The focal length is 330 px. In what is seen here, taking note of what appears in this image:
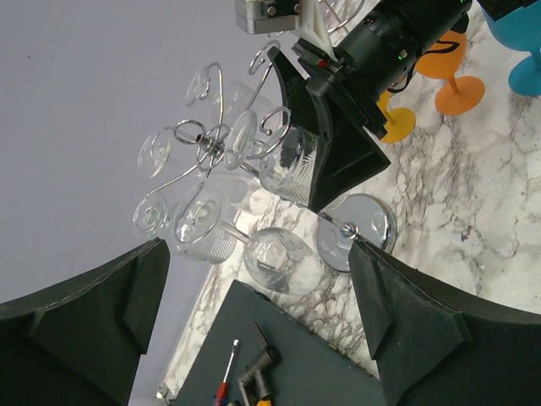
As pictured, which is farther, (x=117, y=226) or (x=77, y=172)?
(x=117, y=226)

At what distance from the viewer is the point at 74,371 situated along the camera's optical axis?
0.265ft

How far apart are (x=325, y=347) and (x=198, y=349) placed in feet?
1.193

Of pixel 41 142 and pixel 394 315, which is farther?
pixel 41 142

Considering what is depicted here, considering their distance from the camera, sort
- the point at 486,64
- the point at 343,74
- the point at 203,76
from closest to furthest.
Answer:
the point at 343,74
the point at 203,76
the point at 486,64

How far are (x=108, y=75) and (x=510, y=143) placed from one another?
66.7cm

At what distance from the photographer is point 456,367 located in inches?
2.57

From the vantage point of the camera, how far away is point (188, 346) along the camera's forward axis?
30.17 inches

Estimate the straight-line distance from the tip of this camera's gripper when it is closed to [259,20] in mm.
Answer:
164

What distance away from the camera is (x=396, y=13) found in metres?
0.254

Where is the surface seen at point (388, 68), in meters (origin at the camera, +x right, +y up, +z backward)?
(0.092, 0.111, -0.262)

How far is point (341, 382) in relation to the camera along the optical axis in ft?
1.494

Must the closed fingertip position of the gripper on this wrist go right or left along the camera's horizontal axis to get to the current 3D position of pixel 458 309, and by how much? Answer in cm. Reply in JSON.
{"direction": "right", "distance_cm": 4.7}

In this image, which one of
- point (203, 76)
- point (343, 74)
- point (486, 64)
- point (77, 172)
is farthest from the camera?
point (77, 172)

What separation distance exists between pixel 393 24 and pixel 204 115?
540 millimetres

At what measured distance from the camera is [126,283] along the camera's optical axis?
0.108 metres

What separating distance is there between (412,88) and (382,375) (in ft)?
2.046

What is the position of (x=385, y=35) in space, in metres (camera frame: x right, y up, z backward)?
(0.087, 0.133, -0.255)

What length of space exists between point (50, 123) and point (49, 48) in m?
0.119

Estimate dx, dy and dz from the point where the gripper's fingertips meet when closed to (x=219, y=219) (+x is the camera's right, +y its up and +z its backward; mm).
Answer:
(-43, 8, -155)

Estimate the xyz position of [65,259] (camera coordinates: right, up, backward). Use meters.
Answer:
(-0.389, -0.097, -0.615)

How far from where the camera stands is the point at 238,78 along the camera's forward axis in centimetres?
76.4

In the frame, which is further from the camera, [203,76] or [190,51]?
[190,51]

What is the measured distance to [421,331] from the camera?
0.265ft

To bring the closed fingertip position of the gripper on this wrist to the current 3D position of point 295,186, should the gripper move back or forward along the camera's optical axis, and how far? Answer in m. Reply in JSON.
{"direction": "forward", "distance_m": 0.154}

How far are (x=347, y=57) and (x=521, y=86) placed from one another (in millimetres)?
389

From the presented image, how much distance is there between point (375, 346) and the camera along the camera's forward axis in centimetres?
11.7
